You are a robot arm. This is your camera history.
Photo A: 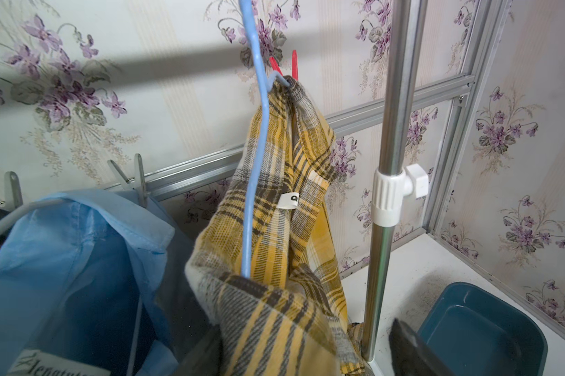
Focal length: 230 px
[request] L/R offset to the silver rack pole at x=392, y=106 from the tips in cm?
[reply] The arm's lateral step to align the jaws with the silver rack pole at x=392, y=106 is 5.8 centimetres to the right.
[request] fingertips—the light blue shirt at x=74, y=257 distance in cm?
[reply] The light blue shirt at x=74, y=257 sits 15.3 centimetres from the gripper's fingertips.
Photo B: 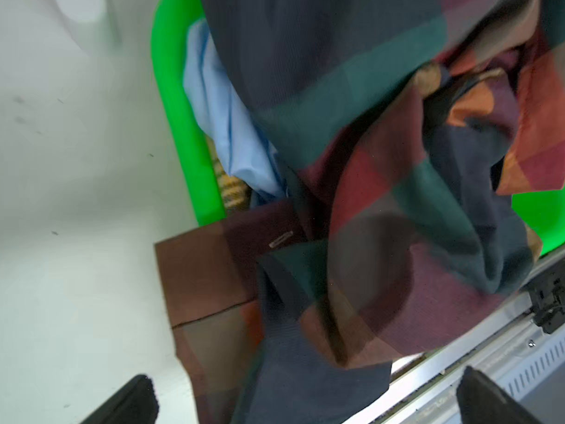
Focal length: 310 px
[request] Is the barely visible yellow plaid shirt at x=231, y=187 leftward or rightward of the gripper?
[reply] For alignment with the barely visible yellow plaid shirt at x=231, y=187, the direction of travel is left.
